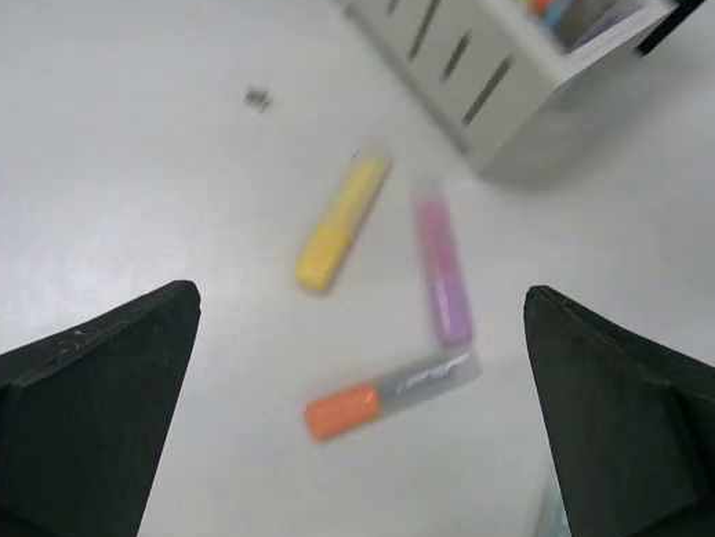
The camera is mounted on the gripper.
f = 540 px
> Is the purple marker at (436, 240) on the left or right of the gripper as seen in the photo?
Right.
> how much left or right till im lined up with the yellow marker at (320, 261)
Answer in cm. Roughly is fine.
Left 3 centimetres.
> How much does the wrist need to advance for the fingertips to be even with the yellow marker at (320, 261) in cm? Roughly is fine.
13 centimetres.
> Find the depth of the purple marker at (436, 240). Answer in cm. Roughly is fine.
38 centimetres.
